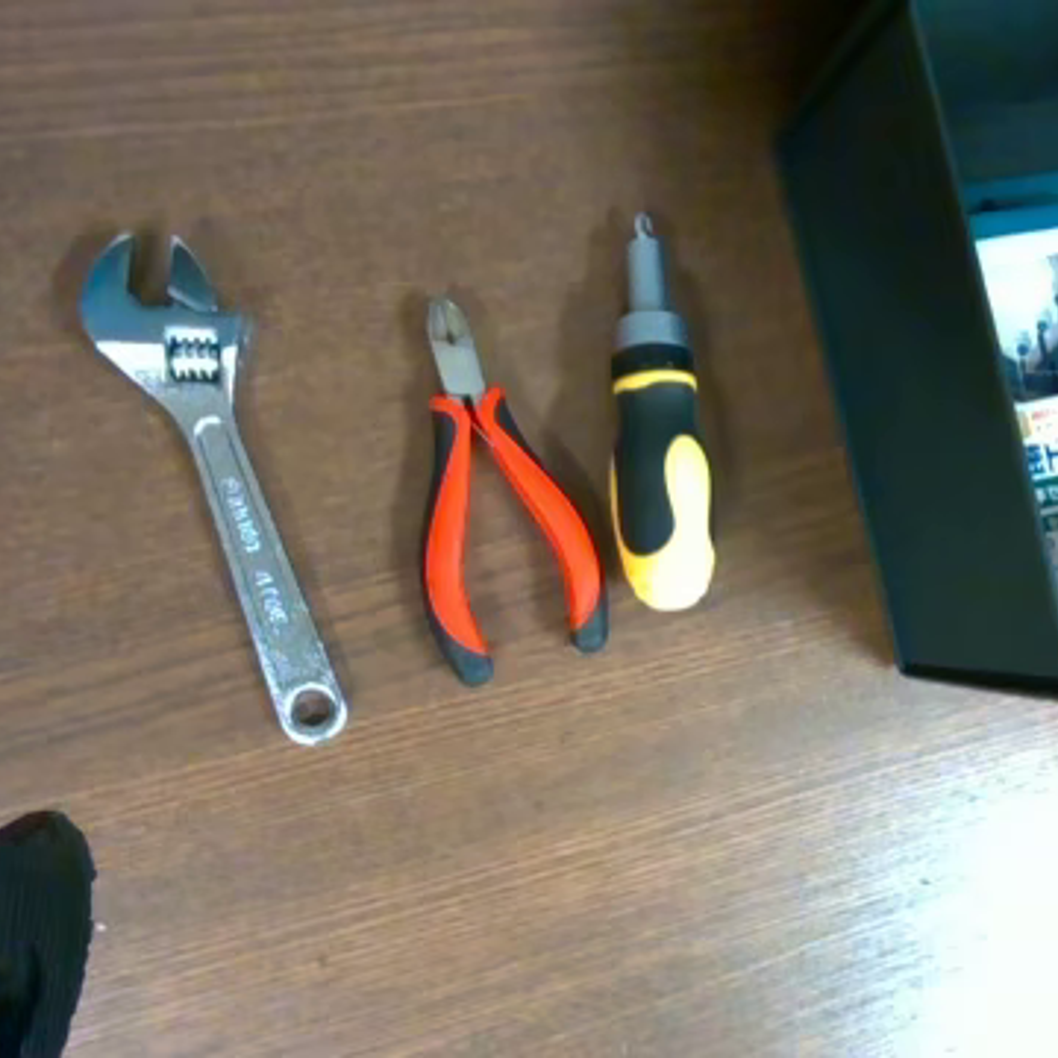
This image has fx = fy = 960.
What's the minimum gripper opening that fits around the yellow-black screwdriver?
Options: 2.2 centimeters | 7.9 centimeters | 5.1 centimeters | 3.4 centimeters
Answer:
2.2 centimeters
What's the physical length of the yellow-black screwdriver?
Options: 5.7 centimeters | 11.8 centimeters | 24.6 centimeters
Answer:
11.8 centimeters
